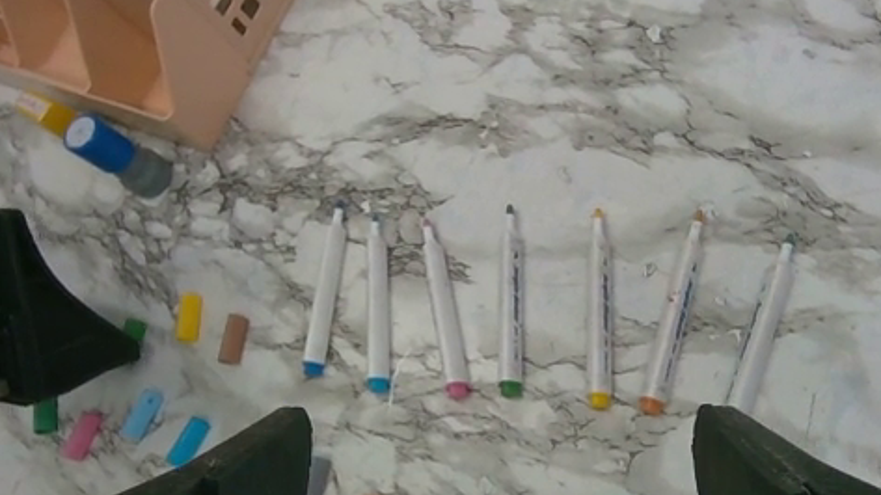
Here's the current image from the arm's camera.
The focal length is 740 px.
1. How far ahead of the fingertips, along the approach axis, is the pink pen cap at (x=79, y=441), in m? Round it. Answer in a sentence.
For the fingertips to be even with the pink pen cap at (x=79, y=441), the arm must advance 0.16 m.
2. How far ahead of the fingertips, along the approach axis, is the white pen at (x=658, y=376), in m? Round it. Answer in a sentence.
For the fingertips to be even with the white pen at (x=658, y=376), the arm must advance 0.13 m.
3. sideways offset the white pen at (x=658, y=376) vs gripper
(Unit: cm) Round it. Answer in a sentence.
The left/right gap between the gripper fingers and the white pen at (x=658, y=376) measures 7 cm right.
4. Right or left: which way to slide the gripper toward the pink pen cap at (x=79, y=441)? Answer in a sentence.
Relative to the end effector, the pink pen cap at (x=79, y=441) falls on the left.
